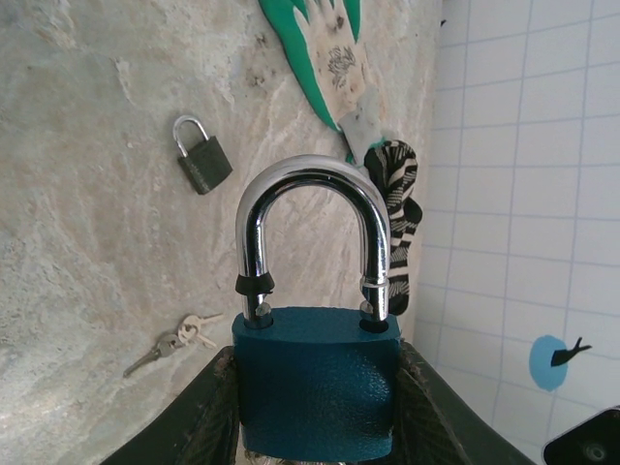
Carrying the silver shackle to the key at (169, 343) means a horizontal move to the left in the frame.
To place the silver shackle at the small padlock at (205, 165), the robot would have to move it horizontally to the left in the image.
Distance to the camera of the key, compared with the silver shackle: farther.
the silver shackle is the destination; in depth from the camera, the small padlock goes closer
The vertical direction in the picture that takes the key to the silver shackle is up.
